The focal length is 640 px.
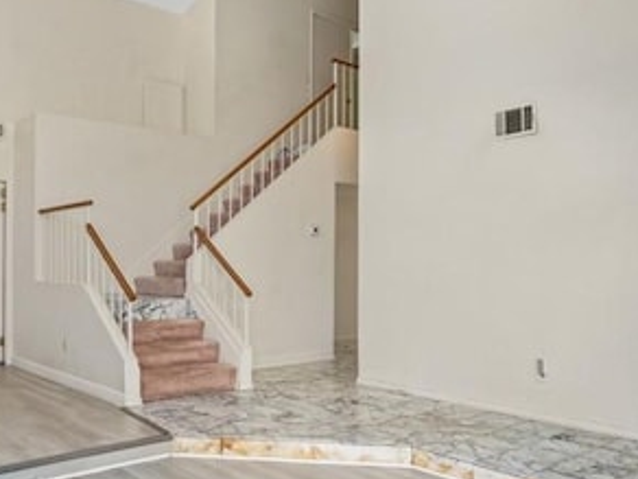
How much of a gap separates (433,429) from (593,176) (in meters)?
2.14

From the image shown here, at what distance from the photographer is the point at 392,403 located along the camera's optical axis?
5.42m

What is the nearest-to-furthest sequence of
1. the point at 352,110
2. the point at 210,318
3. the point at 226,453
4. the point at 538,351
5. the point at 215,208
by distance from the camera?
the point at 226,453 < the point at 538,351 < the point at 210,318 < the point at 215,208 < the point at 352,110

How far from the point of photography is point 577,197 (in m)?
5.00

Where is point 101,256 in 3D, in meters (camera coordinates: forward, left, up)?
(5.46, 1.93, -0.16)

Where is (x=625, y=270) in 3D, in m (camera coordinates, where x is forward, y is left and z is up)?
(4.79, -2.07, -0.22)

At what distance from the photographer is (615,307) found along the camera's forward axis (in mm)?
4823

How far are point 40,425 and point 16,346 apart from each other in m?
2.69

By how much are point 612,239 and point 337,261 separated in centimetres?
481

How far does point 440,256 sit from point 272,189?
2268 mm

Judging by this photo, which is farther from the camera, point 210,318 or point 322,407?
point 210,318

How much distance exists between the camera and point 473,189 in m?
5.52

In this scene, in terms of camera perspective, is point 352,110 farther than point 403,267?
Yes

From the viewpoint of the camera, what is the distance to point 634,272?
4747 millimetres

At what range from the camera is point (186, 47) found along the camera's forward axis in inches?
338

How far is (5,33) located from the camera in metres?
6.81

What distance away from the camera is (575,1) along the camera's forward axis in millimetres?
5039

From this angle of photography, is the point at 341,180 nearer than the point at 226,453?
No

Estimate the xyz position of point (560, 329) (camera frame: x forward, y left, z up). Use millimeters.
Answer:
(5056, -1743, -670)

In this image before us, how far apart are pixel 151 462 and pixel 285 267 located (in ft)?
11.3

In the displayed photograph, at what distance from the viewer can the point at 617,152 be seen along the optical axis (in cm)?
484

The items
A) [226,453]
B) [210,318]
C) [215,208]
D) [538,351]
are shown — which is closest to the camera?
[226,453]

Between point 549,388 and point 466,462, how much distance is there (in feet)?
4.46
